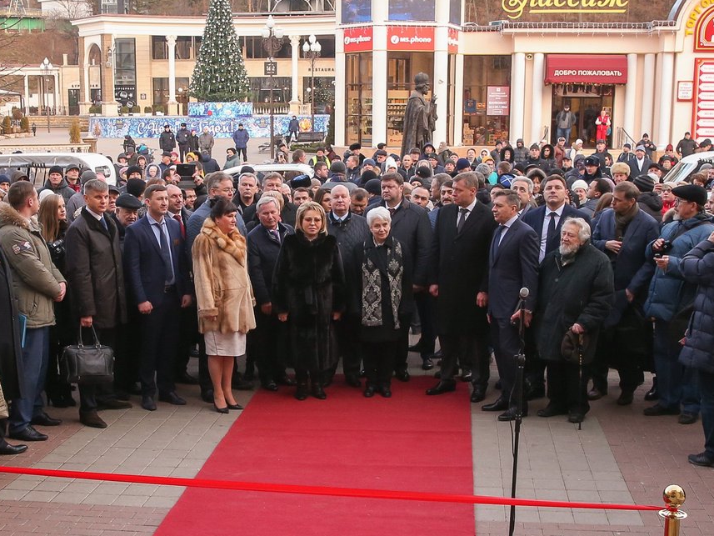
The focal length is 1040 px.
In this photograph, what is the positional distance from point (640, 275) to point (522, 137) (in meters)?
33.5

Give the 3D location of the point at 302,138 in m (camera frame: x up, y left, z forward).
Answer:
(5.30, 2.25, 43.04)

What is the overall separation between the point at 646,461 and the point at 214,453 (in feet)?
11.1

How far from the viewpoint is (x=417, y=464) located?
794 centimetres

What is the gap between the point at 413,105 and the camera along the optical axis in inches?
1182

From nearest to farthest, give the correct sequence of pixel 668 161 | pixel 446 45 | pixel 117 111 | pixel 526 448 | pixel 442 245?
1. pixel 526 448
2. pixel 442 245
3. pixel 668 161
4. pixel 446 45
5. pixel 117 111

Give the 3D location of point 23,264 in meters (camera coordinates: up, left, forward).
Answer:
(0.03, 2.68, 8.27)

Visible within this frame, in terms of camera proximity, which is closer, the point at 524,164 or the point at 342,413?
the point at 342,413

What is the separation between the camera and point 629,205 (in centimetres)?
970

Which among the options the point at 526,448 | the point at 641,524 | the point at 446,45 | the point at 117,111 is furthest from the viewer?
the point at 117,111

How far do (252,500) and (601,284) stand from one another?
12.0 feet

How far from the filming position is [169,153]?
3456 centimetres

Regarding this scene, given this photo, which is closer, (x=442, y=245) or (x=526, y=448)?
(x=526, y=448)

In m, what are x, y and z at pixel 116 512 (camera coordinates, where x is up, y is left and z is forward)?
(-1.65, 1.63, 6.90)

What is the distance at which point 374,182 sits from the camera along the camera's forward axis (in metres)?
12.7

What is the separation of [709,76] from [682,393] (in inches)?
1369

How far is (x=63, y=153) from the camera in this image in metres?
18.7

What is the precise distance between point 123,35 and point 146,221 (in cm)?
5718

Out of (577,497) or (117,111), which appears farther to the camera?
(117,111)

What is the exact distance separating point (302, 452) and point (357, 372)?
230 cm

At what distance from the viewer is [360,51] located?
43.0m

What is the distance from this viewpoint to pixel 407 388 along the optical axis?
34.0ft

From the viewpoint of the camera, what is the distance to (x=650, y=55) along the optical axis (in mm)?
42377
